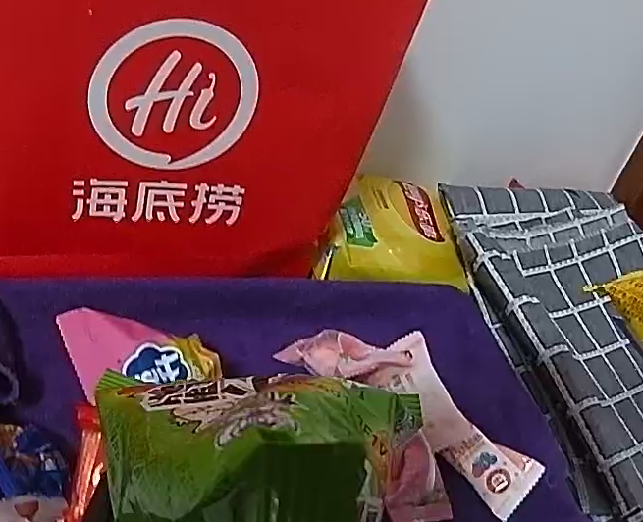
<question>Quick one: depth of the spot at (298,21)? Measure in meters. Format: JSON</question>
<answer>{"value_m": 0.274}</answer>
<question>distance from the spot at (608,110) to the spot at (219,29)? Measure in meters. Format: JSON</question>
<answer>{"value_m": 0.494}</answer>
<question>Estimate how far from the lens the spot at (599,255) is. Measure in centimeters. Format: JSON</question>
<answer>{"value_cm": 52.5}</answer>
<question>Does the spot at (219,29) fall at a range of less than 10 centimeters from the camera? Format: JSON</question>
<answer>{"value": false}</answer>
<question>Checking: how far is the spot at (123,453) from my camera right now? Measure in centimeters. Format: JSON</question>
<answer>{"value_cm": 9.1}</answer>
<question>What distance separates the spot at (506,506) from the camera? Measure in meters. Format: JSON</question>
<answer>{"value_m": 0.314}</answer>
